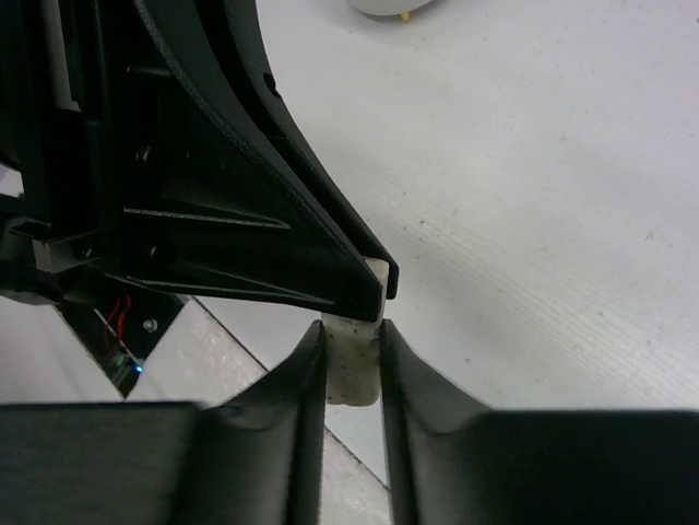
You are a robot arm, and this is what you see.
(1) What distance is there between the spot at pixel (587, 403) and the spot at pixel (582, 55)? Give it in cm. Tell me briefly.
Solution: My estimate is 28.8 cm.
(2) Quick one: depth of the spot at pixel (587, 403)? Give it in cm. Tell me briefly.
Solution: Its depth is about 29.7 cm.
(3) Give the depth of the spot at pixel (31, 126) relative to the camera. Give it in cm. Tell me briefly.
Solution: Roughly 11.0 cm from the viewpoint.
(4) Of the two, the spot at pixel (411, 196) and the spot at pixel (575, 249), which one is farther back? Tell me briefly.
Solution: The spot at pixel (411, 196), it's more distant.
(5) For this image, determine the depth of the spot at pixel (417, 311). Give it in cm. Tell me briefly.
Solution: 35.5 cm from the camera.
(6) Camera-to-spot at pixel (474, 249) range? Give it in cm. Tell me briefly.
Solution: Maybe 35.3 cm.
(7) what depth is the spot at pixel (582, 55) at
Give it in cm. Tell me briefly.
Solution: Roughly 36.6 cm from the viewpoint.
